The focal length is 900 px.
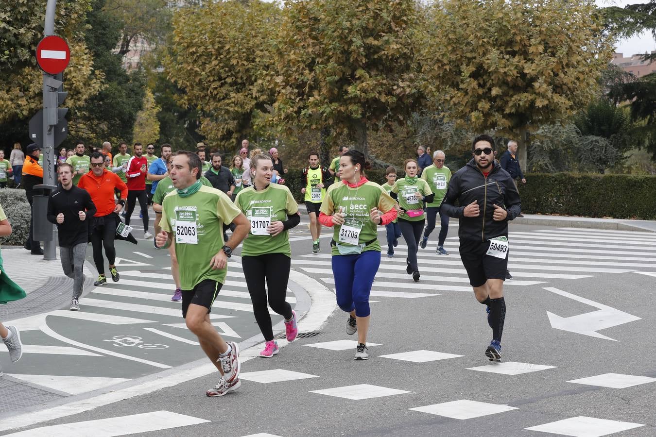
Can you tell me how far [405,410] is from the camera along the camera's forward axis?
237 inches

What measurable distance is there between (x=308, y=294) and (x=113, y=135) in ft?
141

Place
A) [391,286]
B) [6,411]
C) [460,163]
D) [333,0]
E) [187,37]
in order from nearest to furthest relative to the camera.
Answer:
[6,411]
[391,286]
[333,0]
[187,37]
[460,163]

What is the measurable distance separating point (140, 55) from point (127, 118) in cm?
1955

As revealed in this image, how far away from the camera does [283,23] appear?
3177 centimetres

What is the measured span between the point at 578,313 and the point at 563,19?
18.8 meters

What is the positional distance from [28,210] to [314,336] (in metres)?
10.1

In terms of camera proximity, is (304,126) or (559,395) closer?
(559,395)

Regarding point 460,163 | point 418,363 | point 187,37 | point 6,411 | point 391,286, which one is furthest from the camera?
point 460,163

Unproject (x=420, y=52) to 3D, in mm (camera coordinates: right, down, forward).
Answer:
(2978, -5366, 29266)

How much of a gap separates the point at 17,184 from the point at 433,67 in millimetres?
13334

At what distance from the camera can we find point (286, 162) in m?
56.4

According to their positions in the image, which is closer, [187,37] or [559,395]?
[559,395]

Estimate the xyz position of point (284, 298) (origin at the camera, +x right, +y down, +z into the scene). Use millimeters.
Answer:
(-397, 730, 8266)

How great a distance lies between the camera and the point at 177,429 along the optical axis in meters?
5.55

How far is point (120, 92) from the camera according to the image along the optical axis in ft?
169

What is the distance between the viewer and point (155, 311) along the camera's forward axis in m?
10.8

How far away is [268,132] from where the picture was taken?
4266cm

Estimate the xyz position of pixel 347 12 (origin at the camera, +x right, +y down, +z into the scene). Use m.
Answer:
(0.64, -6.66, 29.20)

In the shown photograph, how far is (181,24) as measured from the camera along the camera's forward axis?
38.2 metres

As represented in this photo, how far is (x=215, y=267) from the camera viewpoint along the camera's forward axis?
21.6 ft

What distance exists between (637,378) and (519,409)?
1.43 metres
